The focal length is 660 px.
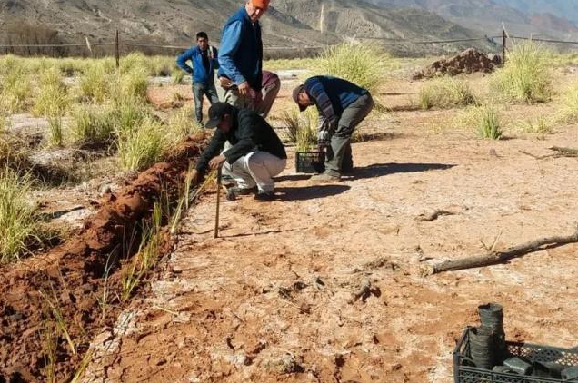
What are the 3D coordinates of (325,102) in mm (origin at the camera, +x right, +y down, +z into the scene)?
(338, -825, 6076)

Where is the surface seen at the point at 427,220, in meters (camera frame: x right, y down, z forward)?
(1.05, 0.22, 5.06)

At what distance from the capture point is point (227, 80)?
588cm

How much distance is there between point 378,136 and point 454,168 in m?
2.45

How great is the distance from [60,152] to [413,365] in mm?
5902

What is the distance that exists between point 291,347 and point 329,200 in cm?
259

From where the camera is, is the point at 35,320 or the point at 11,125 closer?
the point at 35,320

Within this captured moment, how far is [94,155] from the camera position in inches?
314

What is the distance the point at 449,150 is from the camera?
8.02m

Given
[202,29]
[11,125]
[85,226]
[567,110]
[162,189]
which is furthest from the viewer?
[202,29]

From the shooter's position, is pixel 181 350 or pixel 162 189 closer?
pixel 181 350

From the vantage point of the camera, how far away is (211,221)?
205 inches

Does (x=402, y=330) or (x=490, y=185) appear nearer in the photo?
(x=402, y=330)

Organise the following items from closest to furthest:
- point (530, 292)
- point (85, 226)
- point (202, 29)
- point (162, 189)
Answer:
point (530, 292) → point (85, 226) → point (162, 189) → point (202, 29)

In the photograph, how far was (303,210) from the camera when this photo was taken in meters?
5.46

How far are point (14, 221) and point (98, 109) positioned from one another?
19.0ft

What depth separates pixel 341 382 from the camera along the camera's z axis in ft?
9.64

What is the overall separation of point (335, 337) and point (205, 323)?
0.68 m

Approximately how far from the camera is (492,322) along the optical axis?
9.30ft

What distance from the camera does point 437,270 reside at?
4.06 m

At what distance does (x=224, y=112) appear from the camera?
518 centimetres

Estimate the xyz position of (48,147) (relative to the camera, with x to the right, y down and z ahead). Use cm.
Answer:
(-295, -54, 797)

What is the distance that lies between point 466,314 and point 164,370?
1.60 metres
